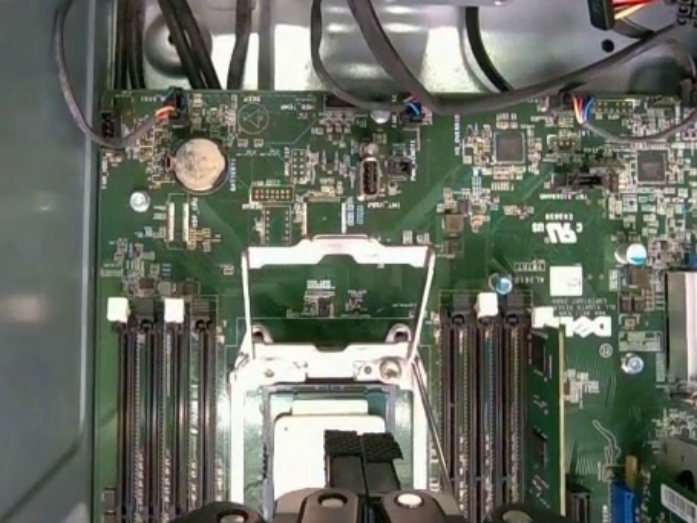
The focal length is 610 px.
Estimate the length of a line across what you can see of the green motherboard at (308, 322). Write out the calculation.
Real size ~ 22.6 cm
Edges: (95, 322), (667, 322)
Size in the image = 667 - 95 = 572 px
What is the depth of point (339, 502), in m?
0.104
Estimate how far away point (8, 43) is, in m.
0.169
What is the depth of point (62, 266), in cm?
20.9
